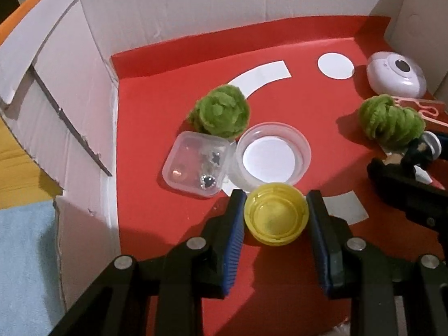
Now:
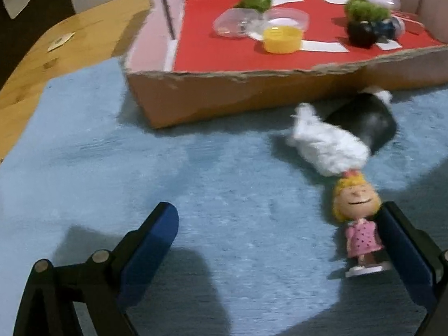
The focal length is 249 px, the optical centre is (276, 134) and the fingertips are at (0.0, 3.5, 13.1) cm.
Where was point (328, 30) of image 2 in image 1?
[337, 152]
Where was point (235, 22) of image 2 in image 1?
[197, 161]
